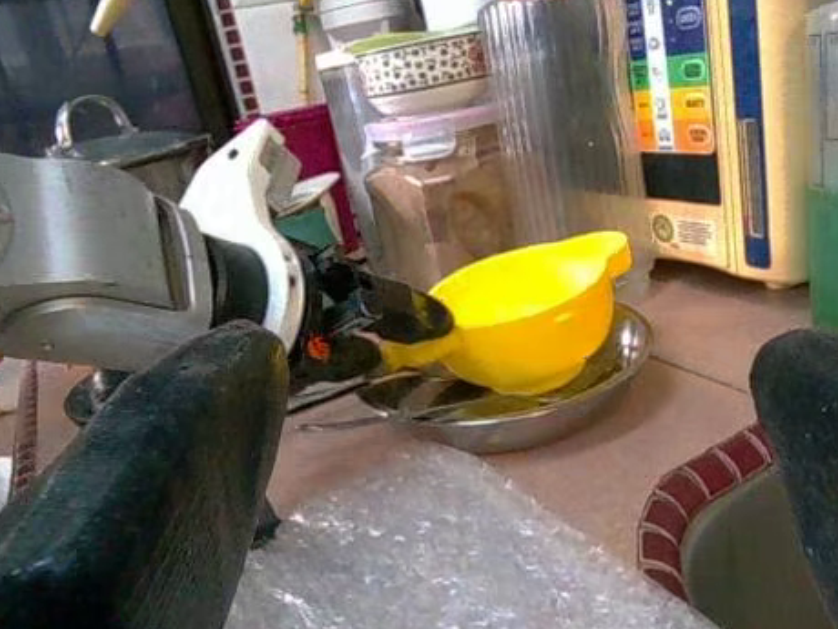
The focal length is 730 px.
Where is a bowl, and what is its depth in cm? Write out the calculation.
Pixel: (416, 73)
Endpoints: (362, 77), (485, 67)
Size in pixels = √((485 − 362)² + (77 − 67)²) = 123 px
Real size ≈ 8.6 cm
Depth = focal length × real size ÷ size in pixels = 730 × 8.6 ÷ 123 = 51.0 cm
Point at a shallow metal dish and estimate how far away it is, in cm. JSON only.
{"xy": [476, 420], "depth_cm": 33.7}
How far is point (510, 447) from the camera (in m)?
0.34
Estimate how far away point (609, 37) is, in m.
0.45
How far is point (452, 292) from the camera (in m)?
0.42
